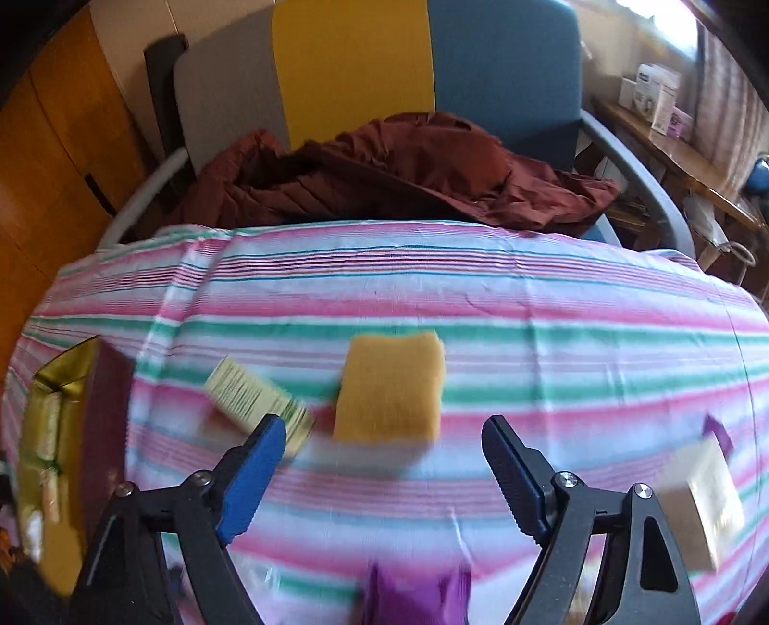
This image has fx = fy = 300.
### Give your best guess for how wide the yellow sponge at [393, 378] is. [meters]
In reality, the yellow sponge at [393, 378] is 0.053 m wide.

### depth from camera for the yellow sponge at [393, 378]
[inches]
The yellow sponge at [393, 378] is at a depth of 6.1 in.

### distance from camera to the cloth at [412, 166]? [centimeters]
The cloth at [412, 166] sits 30.5 cm from the camera.

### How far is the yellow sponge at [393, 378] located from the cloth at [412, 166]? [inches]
Straight-line distance, the yellow sponge at [393, 378] to the cloth at [412, 166]: 10.6 in.

